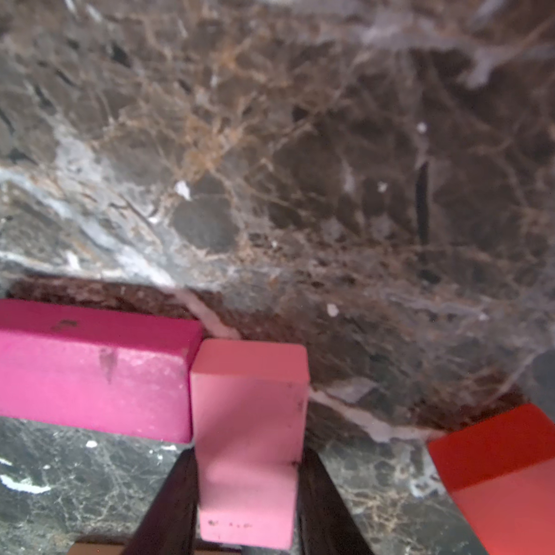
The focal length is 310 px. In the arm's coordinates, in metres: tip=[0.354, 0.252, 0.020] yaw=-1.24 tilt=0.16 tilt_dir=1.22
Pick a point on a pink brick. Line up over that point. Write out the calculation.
Pink brick: at (248, 418)
Going straight down, the gripper lands at: (245, 462)
Offset right in the image: about 0.001 m
Offset up in the image: about 0.024 m
Image right, in the arm's axes = (cos(yaw), sin(yaw)) = (cos(-1.24), sin(-1.24)) = (0.325, -0.946)
Image up, in the arm's axes = (-sin(yaw), cos(yaw)) = (0.946, 0.325)
Move = offset right * image right + offset up * image up = 0.001 * (0.325, -0.946) + 0.024 * (0.946, 0.325) = (0.023, 0.007) m
Goal = tip + move = (0.354, 0.252) + (0.023, 0.007) = (0.377, 0.259) m
Distance to move = sqrt(0.023^2 + 0.007^2) = 0.024 m
Lined up before moving (within 0.02 m)? 0.024 >= 0.02, so no
